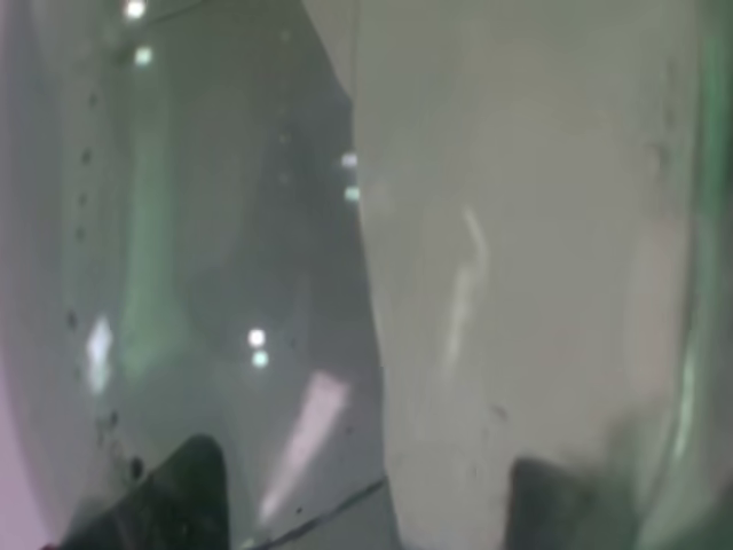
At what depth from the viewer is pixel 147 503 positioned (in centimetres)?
9.5

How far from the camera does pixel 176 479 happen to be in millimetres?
101
